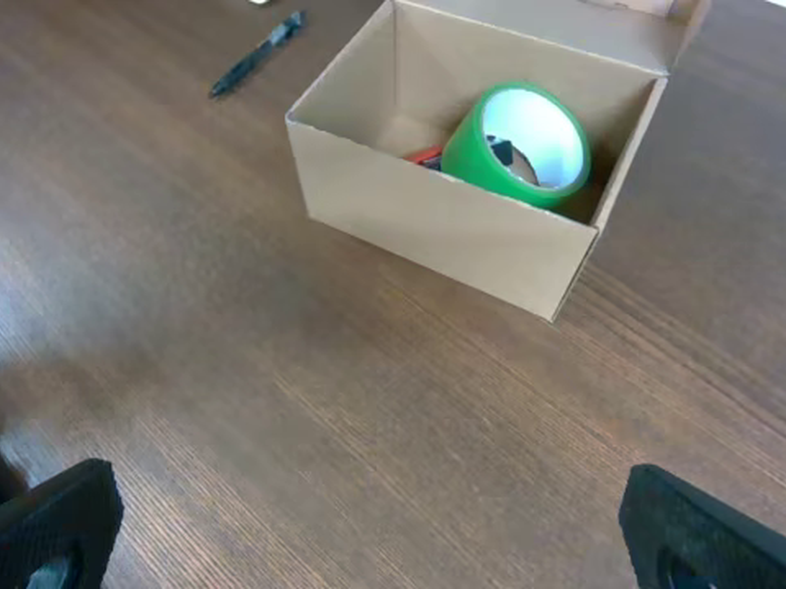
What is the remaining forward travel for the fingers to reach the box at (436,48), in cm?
About 36.7 cm
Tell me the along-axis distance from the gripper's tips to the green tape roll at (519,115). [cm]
About 31.2 cm
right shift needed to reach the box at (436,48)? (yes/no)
Yes
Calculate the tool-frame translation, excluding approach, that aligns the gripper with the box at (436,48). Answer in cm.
Right by 4.6 cm and up by 7.3 cm
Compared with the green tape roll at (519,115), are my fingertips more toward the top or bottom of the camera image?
Bottom
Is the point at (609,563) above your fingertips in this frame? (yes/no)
No
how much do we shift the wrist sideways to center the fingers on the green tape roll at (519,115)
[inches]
Right by 3.9 in
